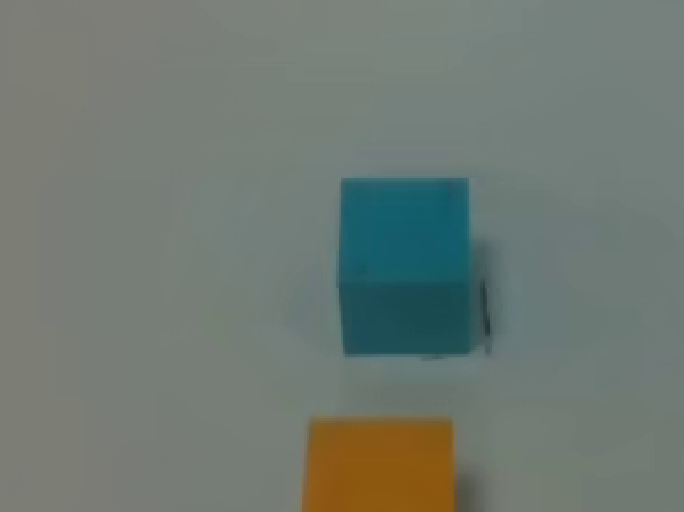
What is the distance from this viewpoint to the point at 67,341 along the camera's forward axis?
0.452 m

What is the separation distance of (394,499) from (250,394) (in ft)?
0.277

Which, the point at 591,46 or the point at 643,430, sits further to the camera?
the point at 591,46

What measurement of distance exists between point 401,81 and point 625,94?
0.275 ft

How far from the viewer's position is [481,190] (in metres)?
0.486

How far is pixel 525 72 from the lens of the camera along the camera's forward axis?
20.63 inches

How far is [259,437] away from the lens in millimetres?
425

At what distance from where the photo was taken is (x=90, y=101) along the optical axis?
52.2 centimetres

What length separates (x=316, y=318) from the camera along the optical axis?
45.4 cm

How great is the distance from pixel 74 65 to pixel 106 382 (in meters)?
0.148

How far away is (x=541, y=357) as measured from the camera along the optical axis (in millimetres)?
440

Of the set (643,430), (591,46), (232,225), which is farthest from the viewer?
(591,46)

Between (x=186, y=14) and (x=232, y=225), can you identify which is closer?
(x=232, y=225)

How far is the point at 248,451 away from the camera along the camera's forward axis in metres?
0.423

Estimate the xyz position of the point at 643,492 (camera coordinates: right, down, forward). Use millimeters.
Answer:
(89, 70, 406)

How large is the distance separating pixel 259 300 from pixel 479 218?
0.267 feet

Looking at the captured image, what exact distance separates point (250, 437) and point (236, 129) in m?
0.132

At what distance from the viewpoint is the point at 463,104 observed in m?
0.514

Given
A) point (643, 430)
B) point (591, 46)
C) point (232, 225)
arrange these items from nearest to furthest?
point (643, 430) → point (232, 225) → point (591, 46)

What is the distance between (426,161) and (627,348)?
0.105 metres

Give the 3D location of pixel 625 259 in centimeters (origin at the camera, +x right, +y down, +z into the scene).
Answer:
(9.5, 0.1, 46.3)

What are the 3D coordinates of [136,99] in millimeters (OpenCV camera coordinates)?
(-75, -57, 522)

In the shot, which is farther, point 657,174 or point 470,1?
point 470,1
